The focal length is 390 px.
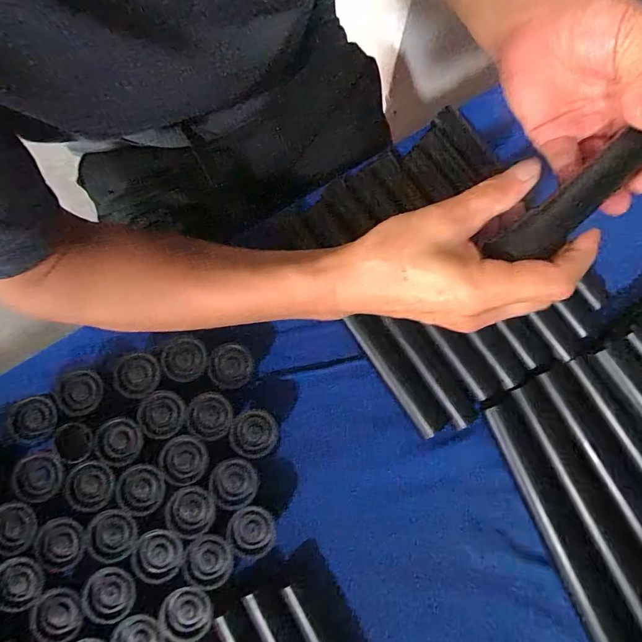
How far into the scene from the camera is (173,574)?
27.2 centimetres

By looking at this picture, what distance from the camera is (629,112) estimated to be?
0.725 ft

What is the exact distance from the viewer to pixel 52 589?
266 millimetres

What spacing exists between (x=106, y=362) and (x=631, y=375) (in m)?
0.40

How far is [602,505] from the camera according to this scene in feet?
0.98

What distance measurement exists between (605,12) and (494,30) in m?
0.07

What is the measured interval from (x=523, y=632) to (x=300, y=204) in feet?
1.38

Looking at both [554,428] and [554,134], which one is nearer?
[554,134]

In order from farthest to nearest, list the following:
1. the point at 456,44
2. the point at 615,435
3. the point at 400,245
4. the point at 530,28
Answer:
the point at 456,44 → the point at 615,435 → the point at 530,28 → the point at 400,245

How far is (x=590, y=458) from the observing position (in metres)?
0.31

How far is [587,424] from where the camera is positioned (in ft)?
1.02

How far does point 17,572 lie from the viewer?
265 mm

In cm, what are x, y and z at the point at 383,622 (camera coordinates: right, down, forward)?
(4.8, 23.3, 30.0)

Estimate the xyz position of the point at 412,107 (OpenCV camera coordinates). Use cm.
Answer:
(20.8, -48.6, 88.2)

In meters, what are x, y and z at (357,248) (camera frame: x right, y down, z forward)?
(0.023, -0.045, 0.242)

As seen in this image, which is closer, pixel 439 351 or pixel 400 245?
pixel 400 245

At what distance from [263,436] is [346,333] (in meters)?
0.12

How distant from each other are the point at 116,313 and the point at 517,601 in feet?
1.25

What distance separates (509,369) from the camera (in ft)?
1.04

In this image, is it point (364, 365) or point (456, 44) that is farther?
point (456, 44)

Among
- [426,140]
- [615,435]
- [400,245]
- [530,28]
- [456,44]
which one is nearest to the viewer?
[400,245]

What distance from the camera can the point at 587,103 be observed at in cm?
26.4

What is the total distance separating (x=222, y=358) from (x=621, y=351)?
311 mm
